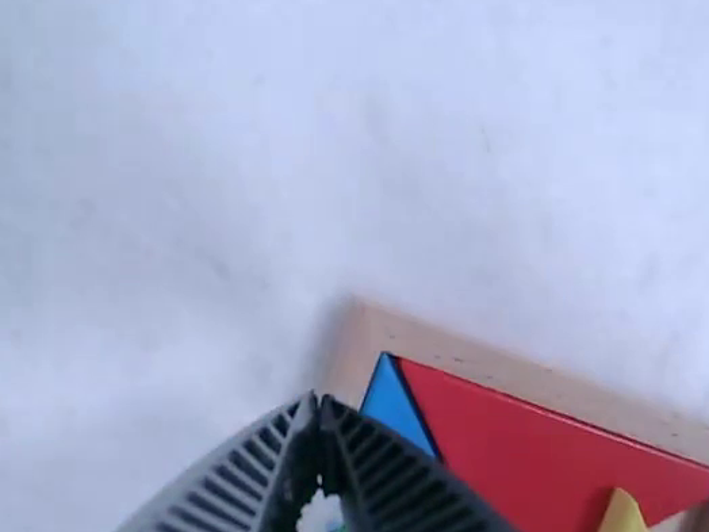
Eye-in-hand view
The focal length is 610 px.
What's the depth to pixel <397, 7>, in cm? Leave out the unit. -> 14.5
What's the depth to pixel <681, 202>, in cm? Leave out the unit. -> 15.5
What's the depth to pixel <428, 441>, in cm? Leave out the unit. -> 14.8
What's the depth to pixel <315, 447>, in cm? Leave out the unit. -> 11.6
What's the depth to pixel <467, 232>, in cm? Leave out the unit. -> 15.2
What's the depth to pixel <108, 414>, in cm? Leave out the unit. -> 14.9
